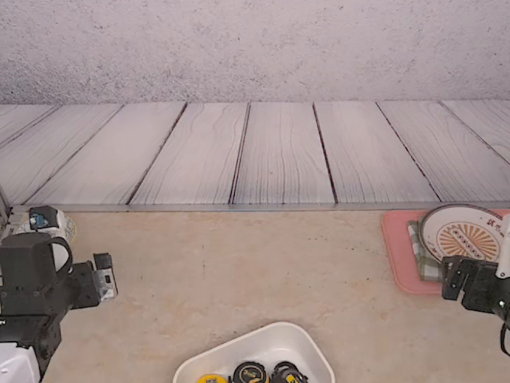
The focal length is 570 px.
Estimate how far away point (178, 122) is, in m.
1.121
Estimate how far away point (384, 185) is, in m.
1.238
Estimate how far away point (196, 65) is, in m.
1.027
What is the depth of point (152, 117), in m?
1.111
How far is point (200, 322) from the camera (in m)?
1.057
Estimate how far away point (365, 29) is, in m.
0.974
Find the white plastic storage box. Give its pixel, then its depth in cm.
(283, 342), 96.8 cm
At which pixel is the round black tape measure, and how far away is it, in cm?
(250, 381), 93.0 cm
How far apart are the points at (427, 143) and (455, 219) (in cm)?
17.1
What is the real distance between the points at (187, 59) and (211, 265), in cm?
39.4
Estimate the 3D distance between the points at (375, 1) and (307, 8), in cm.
11.3
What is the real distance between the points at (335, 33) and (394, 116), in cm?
22.2
